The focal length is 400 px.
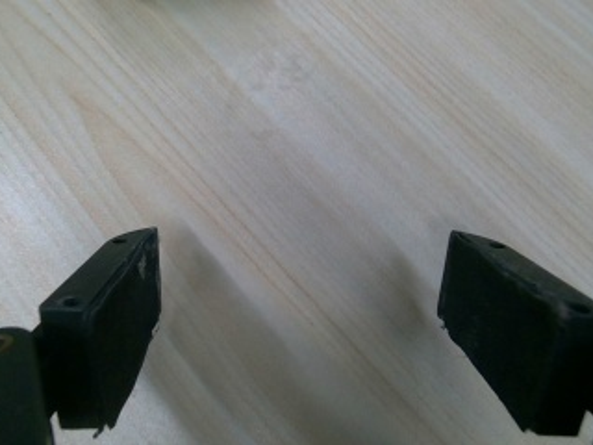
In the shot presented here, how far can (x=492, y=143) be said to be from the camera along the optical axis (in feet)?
0.425

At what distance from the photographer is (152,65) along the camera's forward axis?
0.392ft

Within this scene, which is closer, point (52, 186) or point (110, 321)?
point (110, 321)

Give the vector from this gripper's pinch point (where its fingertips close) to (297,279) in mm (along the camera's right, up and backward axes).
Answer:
(2, -8, -4)

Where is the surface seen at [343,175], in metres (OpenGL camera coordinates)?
(0.014, 0.014, -0.120)

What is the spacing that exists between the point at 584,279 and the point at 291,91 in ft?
0.341

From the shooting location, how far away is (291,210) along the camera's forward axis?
0.383ft

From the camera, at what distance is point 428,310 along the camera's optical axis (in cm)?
12.1

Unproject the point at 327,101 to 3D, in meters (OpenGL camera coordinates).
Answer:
(0.009, 0.037, -0.123)

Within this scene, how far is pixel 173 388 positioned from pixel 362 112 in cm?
9.7

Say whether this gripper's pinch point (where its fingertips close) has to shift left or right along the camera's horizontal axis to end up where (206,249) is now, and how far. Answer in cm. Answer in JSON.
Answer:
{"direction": "left", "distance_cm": 2.4}

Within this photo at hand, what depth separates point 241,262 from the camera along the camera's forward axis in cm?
11.5

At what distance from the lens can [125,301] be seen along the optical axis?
7.2 centimetres

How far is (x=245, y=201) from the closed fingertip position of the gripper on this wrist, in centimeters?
2.0

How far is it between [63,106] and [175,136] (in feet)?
0.118

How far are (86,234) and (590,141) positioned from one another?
15.7cm

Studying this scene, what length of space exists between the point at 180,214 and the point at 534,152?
0.110 metres

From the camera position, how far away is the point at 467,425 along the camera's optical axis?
117 mm

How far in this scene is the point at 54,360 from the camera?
0.196 feet

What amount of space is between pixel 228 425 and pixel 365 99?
10.3 cm

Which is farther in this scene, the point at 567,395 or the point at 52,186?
the point at 52,186

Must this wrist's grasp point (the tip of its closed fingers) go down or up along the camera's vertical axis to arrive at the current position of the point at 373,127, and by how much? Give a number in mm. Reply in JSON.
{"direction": "up", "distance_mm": 37}

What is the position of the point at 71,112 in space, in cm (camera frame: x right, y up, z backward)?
(-6.8, 3.3, -11.5)

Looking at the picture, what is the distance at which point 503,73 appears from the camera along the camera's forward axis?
13.3 centimetres

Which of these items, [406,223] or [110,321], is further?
[406,223]
